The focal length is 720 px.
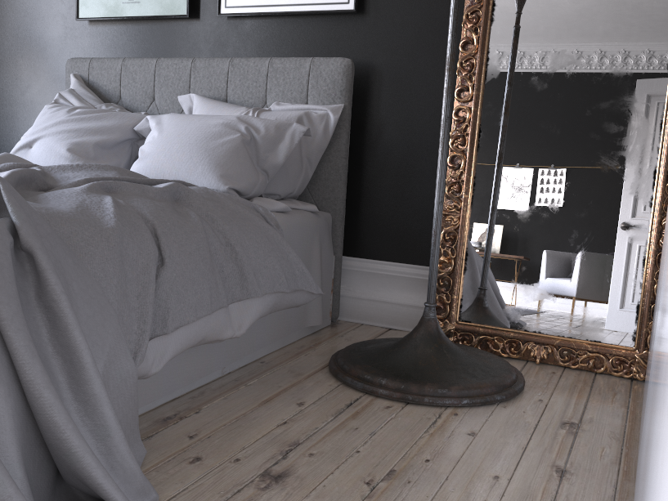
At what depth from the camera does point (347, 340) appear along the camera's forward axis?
333cm

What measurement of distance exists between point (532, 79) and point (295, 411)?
1770mm

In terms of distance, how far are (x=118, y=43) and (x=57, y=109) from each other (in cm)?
72

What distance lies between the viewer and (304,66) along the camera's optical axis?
3.52m

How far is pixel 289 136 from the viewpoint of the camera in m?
3.23

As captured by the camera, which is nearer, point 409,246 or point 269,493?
point 269,493

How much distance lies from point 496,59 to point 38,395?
8.06 feet

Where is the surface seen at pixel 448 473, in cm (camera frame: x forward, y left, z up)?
(200, -32, -62)

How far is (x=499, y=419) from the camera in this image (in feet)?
7.99

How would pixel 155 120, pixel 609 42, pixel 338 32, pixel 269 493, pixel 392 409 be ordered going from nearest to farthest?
1. pixel 269 493
2. pixel 392 409
3. pixel 609 42
4. pixel 155 120
5. pixel 338 32

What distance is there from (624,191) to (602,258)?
287 millimetres

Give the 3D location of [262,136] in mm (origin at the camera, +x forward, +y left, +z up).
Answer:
(3195, 314, 504)

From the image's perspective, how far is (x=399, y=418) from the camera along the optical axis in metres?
2.39

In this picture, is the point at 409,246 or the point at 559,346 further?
the point at 409,246

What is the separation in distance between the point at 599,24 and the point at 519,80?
0.38m

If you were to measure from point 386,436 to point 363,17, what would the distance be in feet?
7.05

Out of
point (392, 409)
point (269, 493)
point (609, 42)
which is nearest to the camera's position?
point (269, 493)

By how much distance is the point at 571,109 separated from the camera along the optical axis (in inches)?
121

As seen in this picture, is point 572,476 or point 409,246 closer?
point 572,476

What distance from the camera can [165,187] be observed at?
2539 mm

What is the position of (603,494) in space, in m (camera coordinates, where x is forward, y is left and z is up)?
(1.93, -0.72, -0.65)

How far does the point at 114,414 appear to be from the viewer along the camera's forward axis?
165 cm

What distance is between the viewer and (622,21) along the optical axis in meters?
3.00
